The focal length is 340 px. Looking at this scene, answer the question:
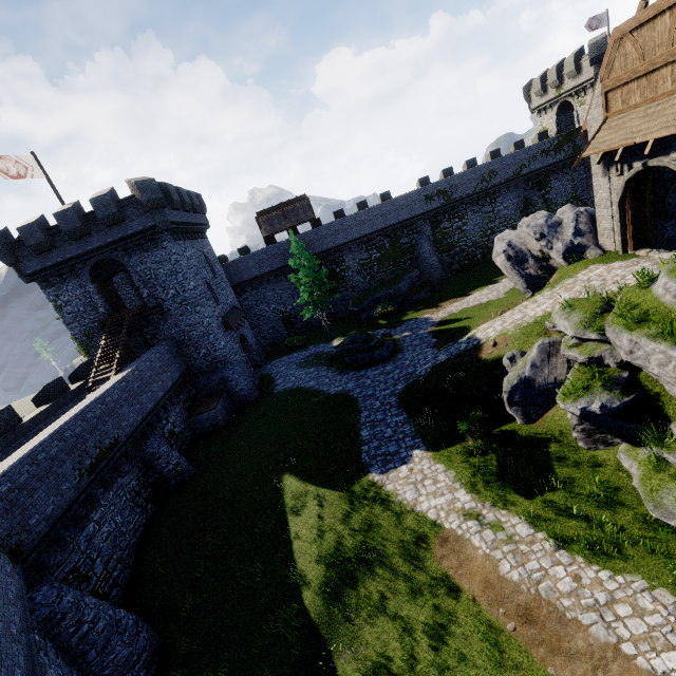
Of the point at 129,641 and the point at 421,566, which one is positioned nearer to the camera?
the point at 421,566

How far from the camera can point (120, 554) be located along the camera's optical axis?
15.0 m

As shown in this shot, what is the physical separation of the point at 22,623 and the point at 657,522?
16.3 meters

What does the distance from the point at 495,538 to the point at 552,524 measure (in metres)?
1.68

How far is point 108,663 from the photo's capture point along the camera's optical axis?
11.3m

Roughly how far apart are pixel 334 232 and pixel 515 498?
3191 cm

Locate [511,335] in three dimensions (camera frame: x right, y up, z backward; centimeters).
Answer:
(841, 13, -1636)

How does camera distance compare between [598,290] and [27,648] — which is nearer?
[27,648]

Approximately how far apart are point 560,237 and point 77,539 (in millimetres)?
26718

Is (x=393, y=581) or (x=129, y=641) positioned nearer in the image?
(x=393, y=581)

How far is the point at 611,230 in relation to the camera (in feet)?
54.9

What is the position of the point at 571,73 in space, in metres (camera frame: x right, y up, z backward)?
(23.92, 27.06, -34.56)

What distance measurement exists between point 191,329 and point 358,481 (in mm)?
17694

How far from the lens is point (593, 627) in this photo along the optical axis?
25.4 feet

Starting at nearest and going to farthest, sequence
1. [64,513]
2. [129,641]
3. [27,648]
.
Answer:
1. [27,648]
2. [129,641]
3. [64,513]

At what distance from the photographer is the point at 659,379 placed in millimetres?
10266

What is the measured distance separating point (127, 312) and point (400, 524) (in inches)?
847

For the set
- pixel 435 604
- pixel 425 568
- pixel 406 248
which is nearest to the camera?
pixel 435 604

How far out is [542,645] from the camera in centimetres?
825

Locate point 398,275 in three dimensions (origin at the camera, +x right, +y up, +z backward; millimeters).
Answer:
(6497, 6723, -36156)

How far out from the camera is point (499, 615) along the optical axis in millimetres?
9148

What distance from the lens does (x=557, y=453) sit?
12156mm

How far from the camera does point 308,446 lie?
1797 cm
